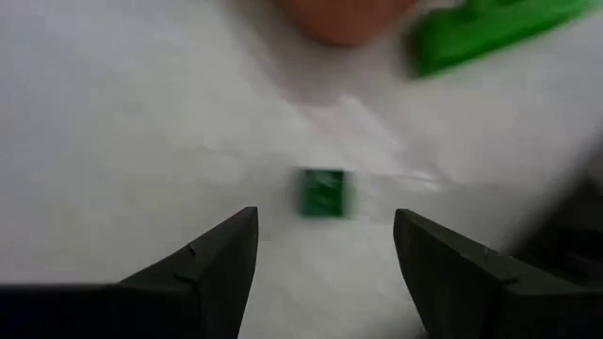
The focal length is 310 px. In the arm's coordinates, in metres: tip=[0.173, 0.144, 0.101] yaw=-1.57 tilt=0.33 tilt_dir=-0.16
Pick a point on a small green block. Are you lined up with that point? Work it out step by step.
Small green block: at (323, 191)
Spot straight below the gripper: (309, 192)
Gap right in the picture ≈ 0.009 m
Gap up in the picture ≈ 0.000 m
Picture right, in the arm's axes = (cos(yaw), sin(yaw)) = (cos(-1.57), sin(-1.57)) = (0.001, -1.000)
Picture up, in the arm's axes = (-sin(yaw), cos(yaw)) = (1.000, 0.001)
Move = gap right × picture right + gap up × picture up = 0.009 × (0.001, -1.000) + 0.000 × (1.000, 0.001) = (0.000, -0.009) m
Target = tip + move = (0.173, 0.144) + (0.000, -0.009) = (0.173, 0.135) m
Distance to move = √(0.000² + (-0.009)²) = 0.009 m
Lined up (within 0.02 m)? 0.009 < 0.02, so yes
